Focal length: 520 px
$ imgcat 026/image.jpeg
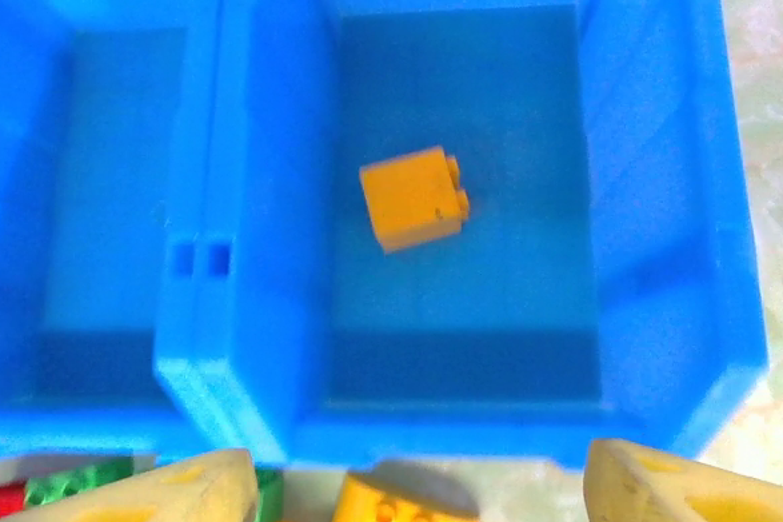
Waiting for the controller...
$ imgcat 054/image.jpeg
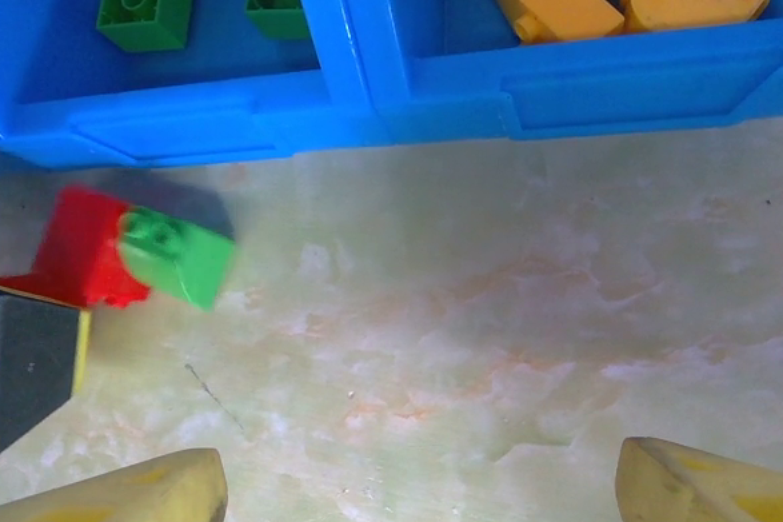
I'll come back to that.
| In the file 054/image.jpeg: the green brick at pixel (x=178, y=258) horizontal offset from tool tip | left by 3.5 inches |
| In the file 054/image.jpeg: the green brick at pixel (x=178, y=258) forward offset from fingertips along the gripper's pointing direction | 4.3 inches |
